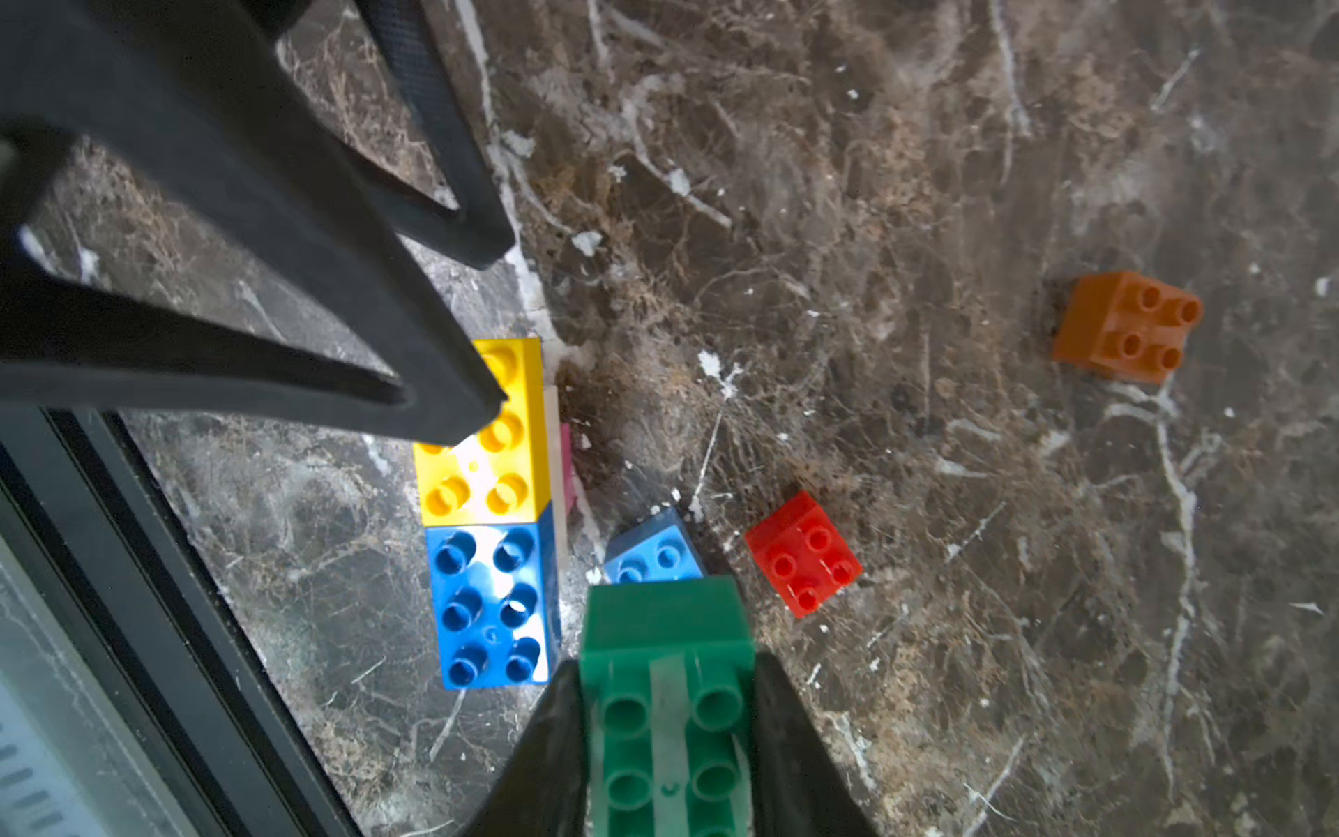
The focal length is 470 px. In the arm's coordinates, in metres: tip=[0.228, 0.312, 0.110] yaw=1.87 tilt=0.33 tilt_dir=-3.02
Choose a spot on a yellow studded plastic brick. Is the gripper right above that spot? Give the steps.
Yellow studded plastic brick: at (485, 478)
Spot straight below the gripper: (670, 685)
Offset right in the picture ~ -0.048 m
Offset up in the picture ~ 0.030 m
Picture right, in the arm's axes = (cos(yaw), sin(yaw)) = (cos(1.87), sin(1.87)) = (-0.295, 0.956)
Picture up, in the arm's axes = (-sin(yaw), cos(yaw)) = (-0.956, -0.295)
Move = offset right * picture right + offset up * picture up = -0.048 * (-0.295, 0.956) + 0.030 * (-0.956, -0.295) = (-0.015, -0.055) m
Target = tip + move = (0.228, 0.312) + (-0.015, -0.055) = (0.213, 0.257) m
Distance to move = sqrt((-0.015)**2 + (-0.055)**2) = 0.057 m
Lined up (within 0.02 m)? 0.057 >= 0.02, so no
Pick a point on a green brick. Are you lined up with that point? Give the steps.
Green brick: at (667, 649)
Spot straight below the gripper: (670, 685)
Offset right in the picture ~ -0.001 m
Offset up in the picture ~ 0.013 m
Picture right, in the arm's axes = (cos(yaw), sin(yaw)) = (cos(1.87), sin(1.87)) = (-0.295, 0.956)
Picture up, in the arm's axes = (-sin(yaw), cos(yaw)) = (-0.956, -0.295)
Move = offset right * picture right + offset up * picture up = -0.001 * (-0.295, 0.956) + 0.013 * (-0.956, -0.295) = (-0.012, -0.005) m
Target = tip + move = (0.228, 0.312) + (-0.012, -0.005) = (0.216, 0.307) m
Distance to move = sqrt((-0.012)**2 + (-0.005)**2) = 0.013 m
Lined up (within 0.02 m)? 0.013 < 0.02, so yes
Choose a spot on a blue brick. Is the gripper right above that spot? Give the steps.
Blue brick: at (490, 565)
Spot straight below the gripper: (670, 685)
Offset right in the picture ~ -0.049 m
Offset up in the picture ~ 0.006 m
Picture right, in the arm's axes = (cos(yaw), sin(yaw)) = (cos(1.87), sin(1.87)) = (-0.295, 0.956)
Picture up, in the arm's axes = (-sin(yaw), cos(yaw)) = (-0.956, -0.295)
Move = offset right * picture right + offset up * picture up = -0.049 * (-0.295, 0.956) + 0.006 * (-0.956, -0.295) = (0.009, -0.049) m
Target = tip + move = (0.228, 0.312) + (0.009, -0.049) = (0.237, 0.263) m
Distance to move = sqrt(0.009**2 + (-0.049)**2) = 0.050 m
Lined up (within 0.02 m)? 0.050 >= 0.02, so no
